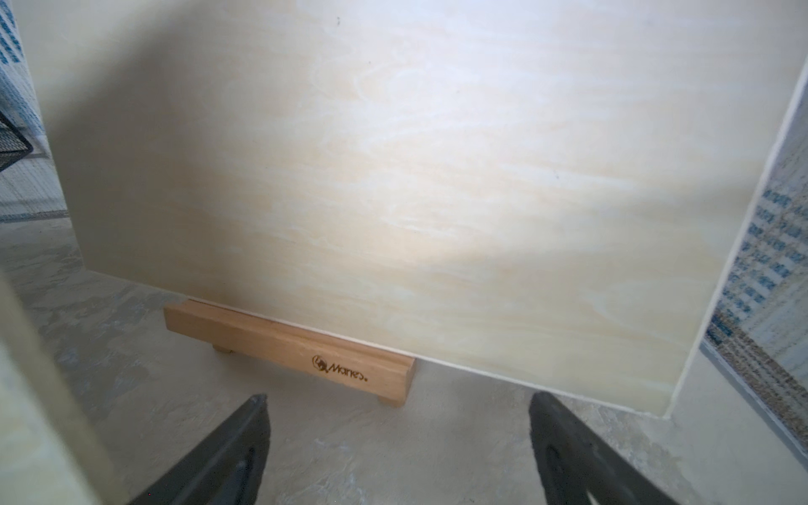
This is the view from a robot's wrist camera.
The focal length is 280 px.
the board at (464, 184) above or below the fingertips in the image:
above
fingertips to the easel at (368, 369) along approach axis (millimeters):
60
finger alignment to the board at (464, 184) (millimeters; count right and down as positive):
(+31, -52)
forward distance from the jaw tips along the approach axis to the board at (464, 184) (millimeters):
79
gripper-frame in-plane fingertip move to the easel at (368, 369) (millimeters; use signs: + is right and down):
(-20, +47)
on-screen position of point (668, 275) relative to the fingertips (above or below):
above
